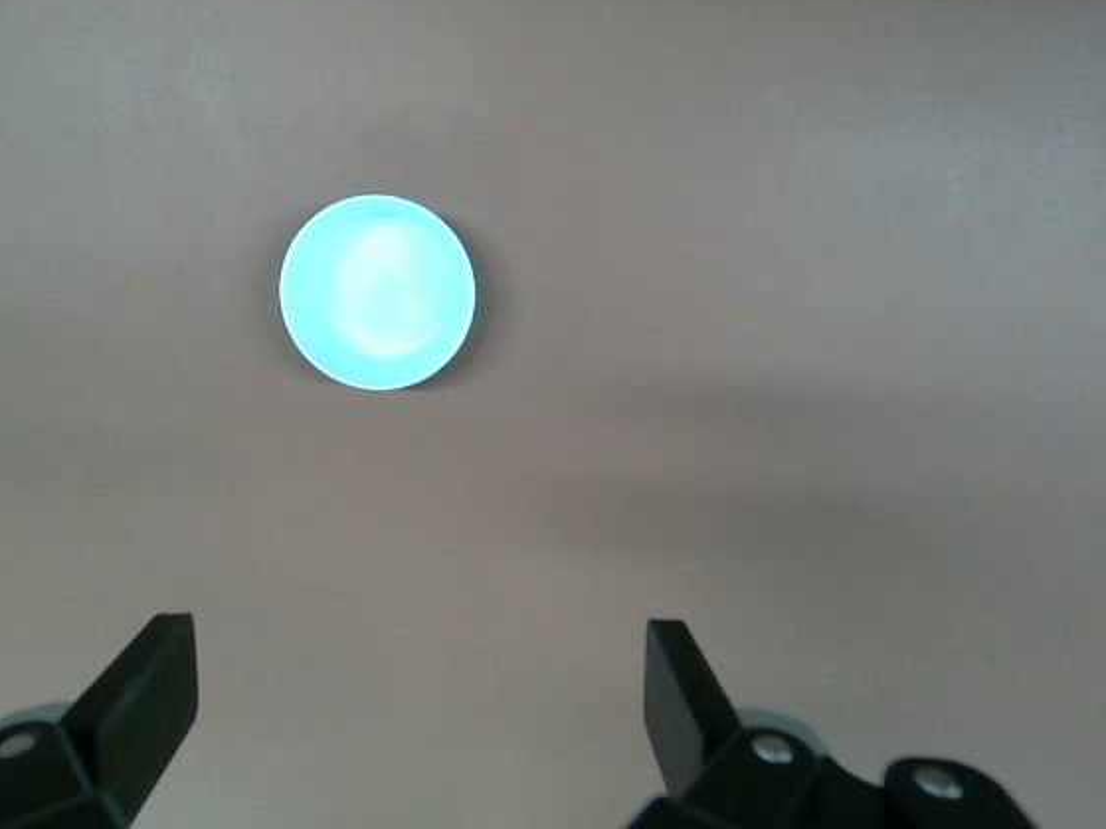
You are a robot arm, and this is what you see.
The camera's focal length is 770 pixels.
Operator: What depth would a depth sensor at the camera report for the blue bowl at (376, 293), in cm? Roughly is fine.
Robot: 50 cm, roughly.
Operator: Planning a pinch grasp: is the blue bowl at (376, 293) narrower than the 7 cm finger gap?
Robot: No
